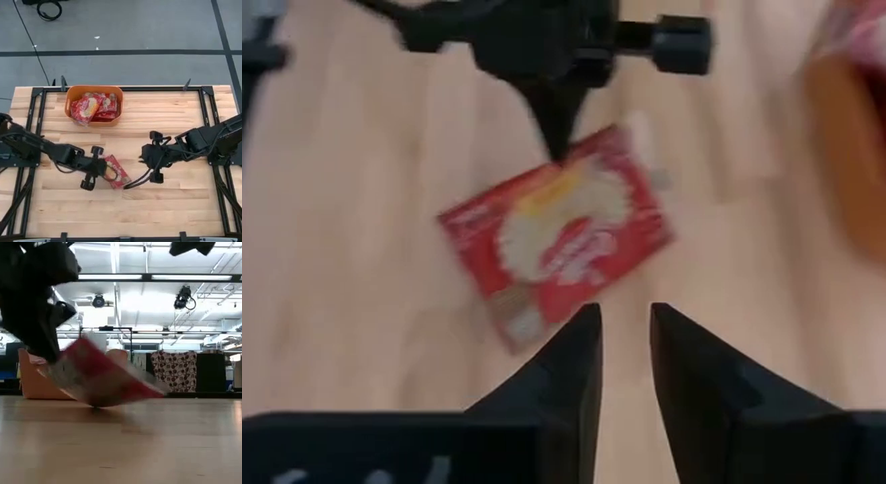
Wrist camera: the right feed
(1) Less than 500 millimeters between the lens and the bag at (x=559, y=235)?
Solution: yes
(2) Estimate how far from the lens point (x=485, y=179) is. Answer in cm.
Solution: 37.1 centimeters
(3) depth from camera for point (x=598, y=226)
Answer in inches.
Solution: 12.5 inches
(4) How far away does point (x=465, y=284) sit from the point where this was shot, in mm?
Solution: 333 millimeters
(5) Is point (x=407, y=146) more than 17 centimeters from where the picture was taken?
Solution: yes
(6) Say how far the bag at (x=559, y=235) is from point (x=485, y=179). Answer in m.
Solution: 0.101 meters
